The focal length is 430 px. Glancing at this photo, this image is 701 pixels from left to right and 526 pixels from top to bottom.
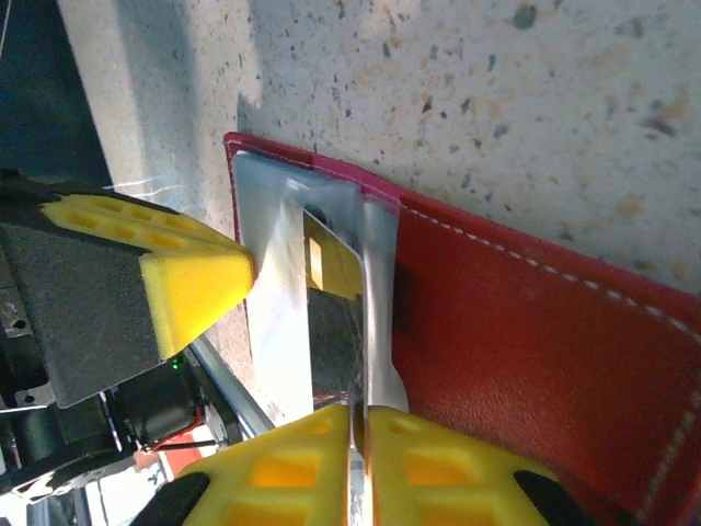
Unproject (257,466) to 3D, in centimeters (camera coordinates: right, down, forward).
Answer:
(-1.5, 3.2, 6.8)

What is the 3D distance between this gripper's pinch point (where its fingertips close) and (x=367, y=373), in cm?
1.5

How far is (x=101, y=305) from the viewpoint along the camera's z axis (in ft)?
0.395

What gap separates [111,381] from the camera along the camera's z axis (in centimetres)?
12.9

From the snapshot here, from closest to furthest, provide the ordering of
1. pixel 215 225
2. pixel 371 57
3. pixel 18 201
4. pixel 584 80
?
pixel 584 80, pixel 371 57, pixel 18 201, pixel 215 225

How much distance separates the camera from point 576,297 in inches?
2.41

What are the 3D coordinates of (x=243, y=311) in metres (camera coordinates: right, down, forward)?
(-0.056, 0.023, 0.224)

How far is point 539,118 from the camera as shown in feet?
0.209

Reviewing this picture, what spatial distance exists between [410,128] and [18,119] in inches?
24.36

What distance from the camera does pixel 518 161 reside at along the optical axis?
0.069m

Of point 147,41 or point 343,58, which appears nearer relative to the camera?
point 343,58

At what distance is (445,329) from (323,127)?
0.061 metres

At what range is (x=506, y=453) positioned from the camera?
0.222 ft

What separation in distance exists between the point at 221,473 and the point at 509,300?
52 mm

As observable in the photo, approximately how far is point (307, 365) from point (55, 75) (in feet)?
1.895

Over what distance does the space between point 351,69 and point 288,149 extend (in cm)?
3.8

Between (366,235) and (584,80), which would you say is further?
(366,235)

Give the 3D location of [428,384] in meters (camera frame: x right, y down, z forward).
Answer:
(0.017, 0.026, 0.095)

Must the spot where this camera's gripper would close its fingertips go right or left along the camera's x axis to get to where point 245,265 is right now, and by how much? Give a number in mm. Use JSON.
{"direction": "left", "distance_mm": 38}

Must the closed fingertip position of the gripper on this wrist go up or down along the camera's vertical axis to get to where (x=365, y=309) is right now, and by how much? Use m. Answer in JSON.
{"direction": "up", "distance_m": 0.025}

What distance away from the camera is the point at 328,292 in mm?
112

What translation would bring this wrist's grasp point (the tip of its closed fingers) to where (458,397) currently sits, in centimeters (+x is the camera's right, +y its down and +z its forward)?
(2.1, -0.8, -0.4)

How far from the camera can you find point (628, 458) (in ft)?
0.202

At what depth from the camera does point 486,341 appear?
0.078m

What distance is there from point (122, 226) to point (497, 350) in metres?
0.116

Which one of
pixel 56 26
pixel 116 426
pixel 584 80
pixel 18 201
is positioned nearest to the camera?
pixel 584 80

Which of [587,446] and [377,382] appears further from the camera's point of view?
[377,382]
